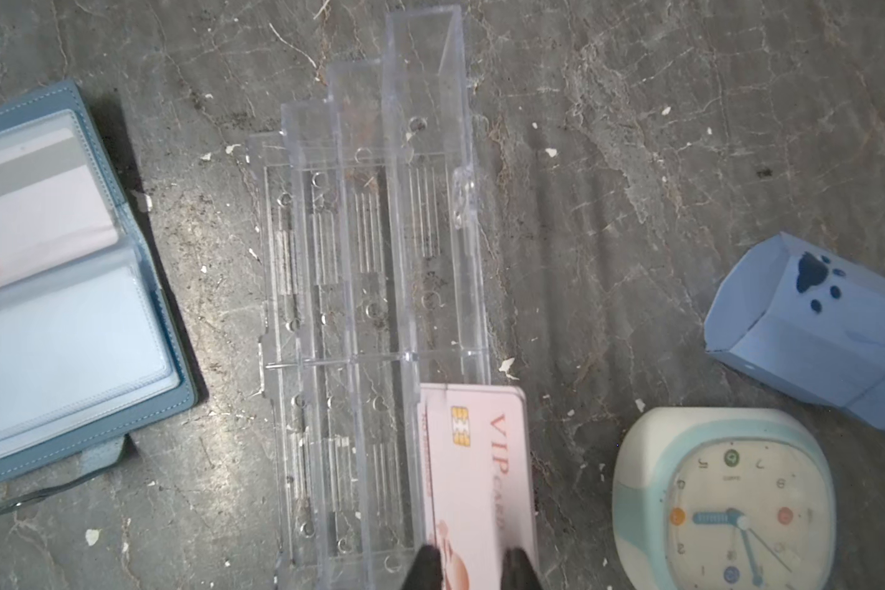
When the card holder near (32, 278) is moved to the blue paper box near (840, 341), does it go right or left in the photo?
Right.
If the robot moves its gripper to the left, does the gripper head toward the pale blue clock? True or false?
False.
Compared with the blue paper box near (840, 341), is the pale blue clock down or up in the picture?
Down.
